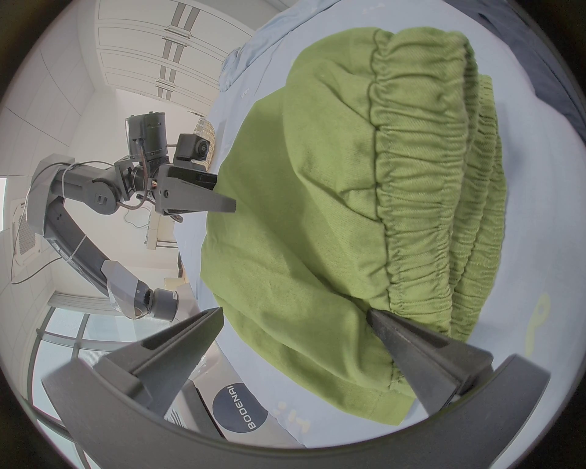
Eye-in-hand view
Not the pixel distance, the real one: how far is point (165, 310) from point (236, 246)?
I get 37.2 centimetres.
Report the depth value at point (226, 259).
It's 14.7 centimetres away.
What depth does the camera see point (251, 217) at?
13.5 centimetres, roughly.
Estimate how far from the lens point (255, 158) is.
Estimated at 15.7 centimetres.
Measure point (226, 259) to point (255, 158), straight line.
approx 10.9 centimetres
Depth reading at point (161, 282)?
Approximately 260.9 centimetres.
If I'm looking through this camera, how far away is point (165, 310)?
About 31.3 centimetres.
